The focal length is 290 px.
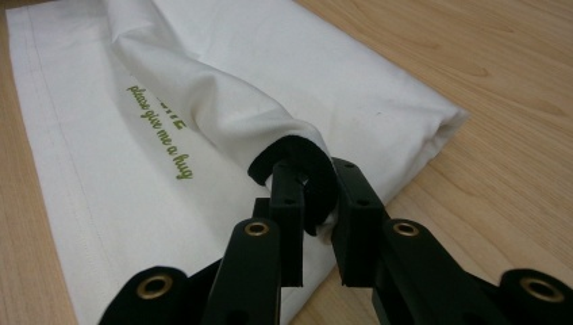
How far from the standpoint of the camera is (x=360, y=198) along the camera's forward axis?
7.7 cm

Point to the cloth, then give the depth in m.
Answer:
[223, 102], 0.154 m

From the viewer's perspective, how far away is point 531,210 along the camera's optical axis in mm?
145

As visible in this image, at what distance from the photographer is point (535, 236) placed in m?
0.14

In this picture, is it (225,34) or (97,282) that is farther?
(225,34)

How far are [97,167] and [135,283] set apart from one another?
0.14 meters

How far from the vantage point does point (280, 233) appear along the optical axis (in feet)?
0.22

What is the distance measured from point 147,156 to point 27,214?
0.07 metres

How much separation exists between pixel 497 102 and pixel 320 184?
168 millimetres

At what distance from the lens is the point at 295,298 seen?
10.7cm

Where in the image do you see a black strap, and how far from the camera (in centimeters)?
[304, 159], 9.3 centimeters

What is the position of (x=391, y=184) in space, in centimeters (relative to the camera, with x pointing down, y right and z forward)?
(1.0, 4.6, 13.0)

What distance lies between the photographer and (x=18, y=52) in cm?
24.1

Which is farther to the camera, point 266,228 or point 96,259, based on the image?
point 96,259

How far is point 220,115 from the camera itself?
15.0cm

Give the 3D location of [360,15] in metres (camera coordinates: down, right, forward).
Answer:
(-0.128, 0.065, 0.255)

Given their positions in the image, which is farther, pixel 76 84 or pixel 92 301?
pixel 76 84

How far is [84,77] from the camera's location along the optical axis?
21.8 cm

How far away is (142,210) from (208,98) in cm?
6.8
